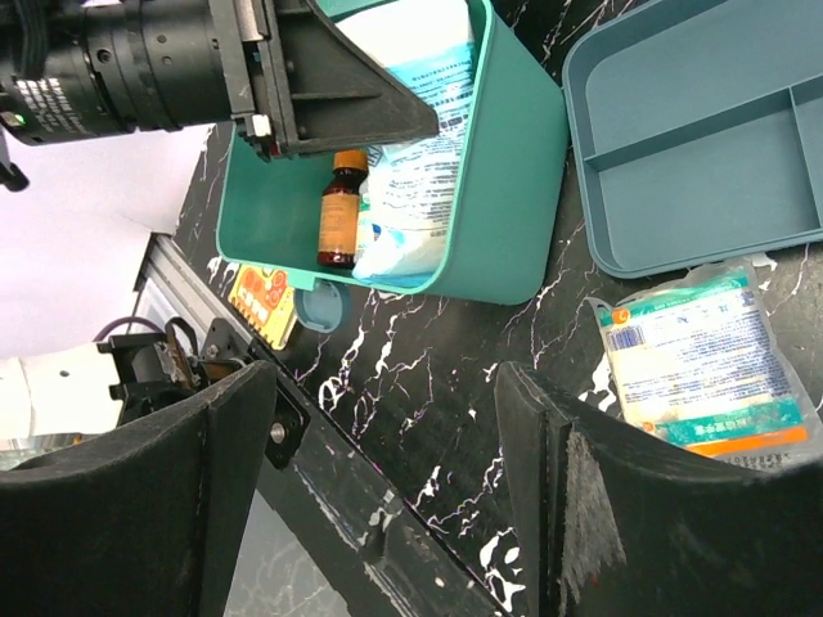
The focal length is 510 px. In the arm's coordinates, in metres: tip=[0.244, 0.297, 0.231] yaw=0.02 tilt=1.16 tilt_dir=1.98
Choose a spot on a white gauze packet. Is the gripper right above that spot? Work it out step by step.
White gauze packet: at (421, 39)
Where the gripper would land: (616, 375)
Error right in the image ~ -0.041 m
Error up in the image ~ 0.165 m
Image right, in the arm's axes = (cos(yaw), sin(yaw)) = (cos(0.02), sin(0.02)) = (1.000, 0.020)
Image up, in the arm's axes = (-sin(yaw), cos(yaw)) = (-0.020, 1.000)
Move = error right * image right + error up * image up = -0.041 * (1.000, 0.020) + 0.165 * (-0.020, 1.000) = (-0.044, 0.164) m
Goal = tip + move = (0.244, 0.297) + (-0.044, 0.164) = (0.200, 0.461) m
Length of the move = sqrt((-0.044)**2 + 0.164**2) = 0.170 m
Lined up (within 0.02 m)? 0.170 >= 0.02, so no
